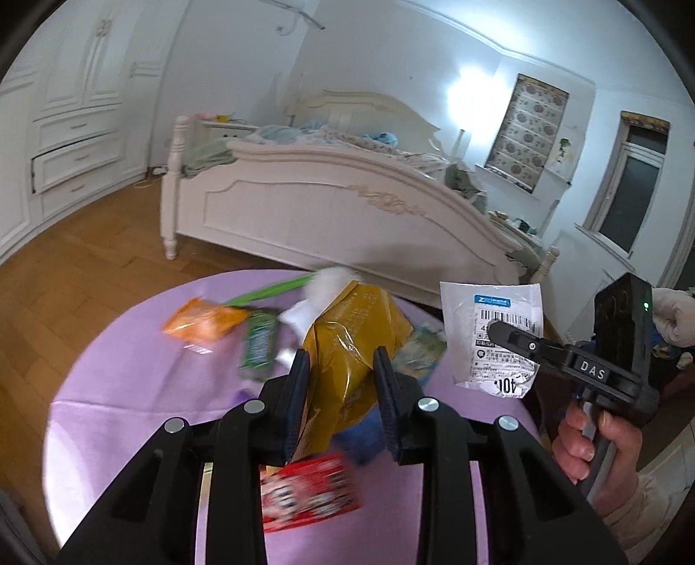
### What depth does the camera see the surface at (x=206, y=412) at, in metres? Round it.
The surface at (x=206, y=412) sits about 0.19 metres away.

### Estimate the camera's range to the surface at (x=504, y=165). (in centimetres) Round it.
236 centimetres, roughly.

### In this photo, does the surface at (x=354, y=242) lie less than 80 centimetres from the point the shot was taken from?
no

